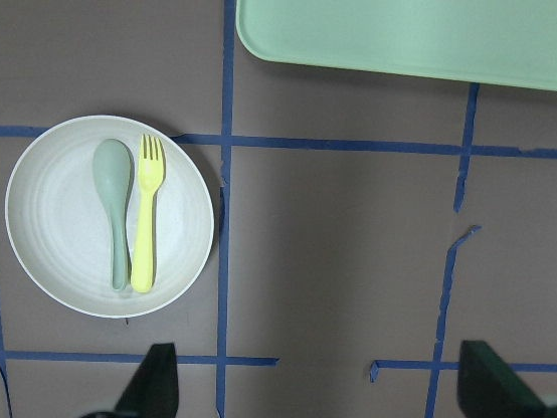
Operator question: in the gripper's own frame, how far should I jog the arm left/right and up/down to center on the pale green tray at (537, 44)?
Move 22.1 cm right and 16.0 cm up.
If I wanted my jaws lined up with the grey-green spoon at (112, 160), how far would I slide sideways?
18.0 cm left, more or less.
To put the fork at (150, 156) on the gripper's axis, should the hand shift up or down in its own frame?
Go up.
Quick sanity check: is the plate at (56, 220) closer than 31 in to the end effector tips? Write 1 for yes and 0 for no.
1
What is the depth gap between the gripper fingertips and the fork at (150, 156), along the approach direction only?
30.0 cm ahead.
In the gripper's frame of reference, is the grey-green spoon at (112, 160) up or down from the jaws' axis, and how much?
You'd move 5.3 cm up.
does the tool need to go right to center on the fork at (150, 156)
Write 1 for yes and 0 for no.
0
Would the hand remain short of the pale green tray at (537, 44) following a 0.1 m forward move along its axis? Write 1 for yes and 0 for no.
1
